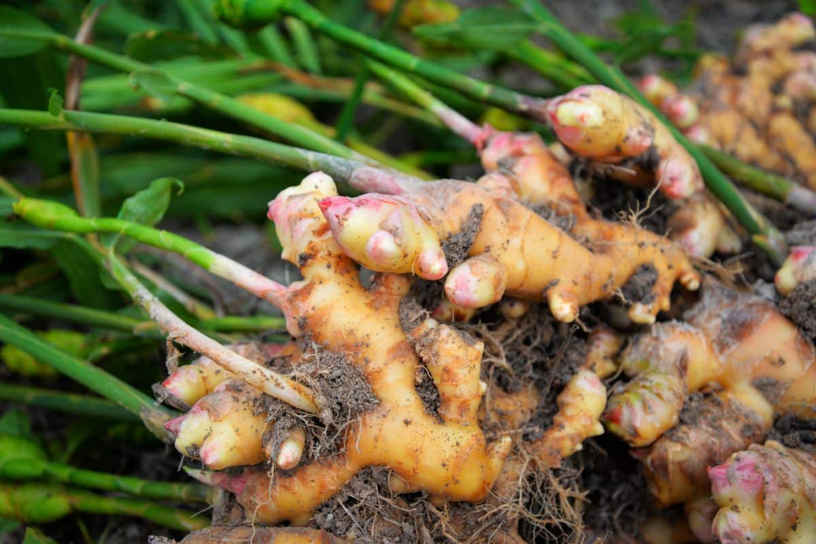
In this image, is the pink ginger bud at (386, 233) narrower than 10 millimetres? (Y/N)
N
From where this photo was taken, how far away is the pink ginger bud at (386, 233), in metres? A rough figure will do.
About 0.39 metres from the camera.
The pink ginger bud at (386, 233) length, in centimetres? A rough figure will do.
It measures roughly 5 centimetres.
